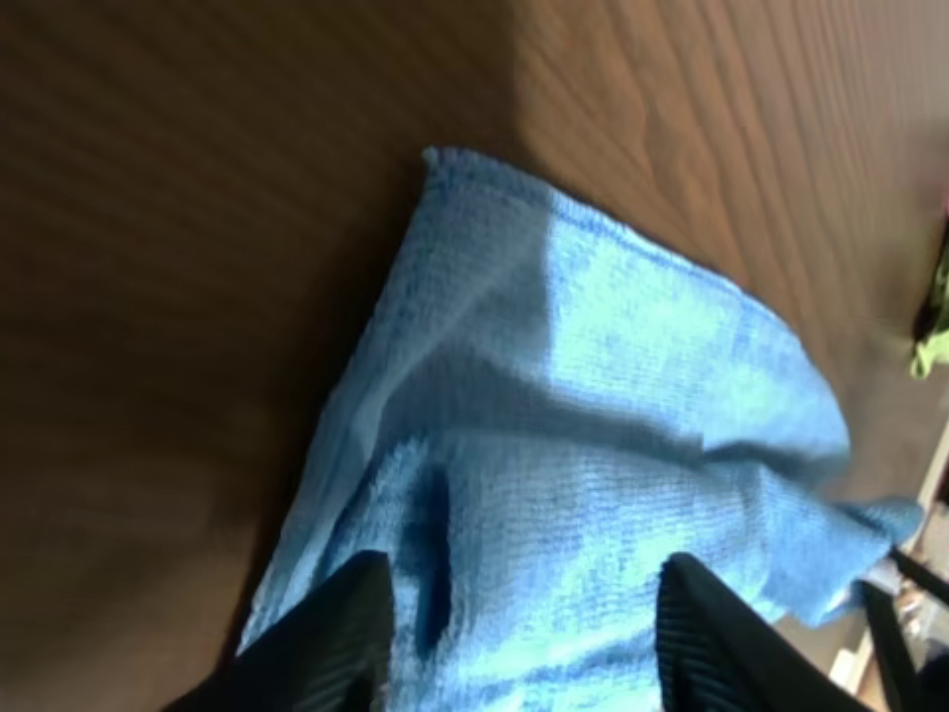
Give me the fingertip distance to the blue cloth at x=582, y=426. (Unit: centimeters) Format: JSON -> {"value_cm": 6.6}
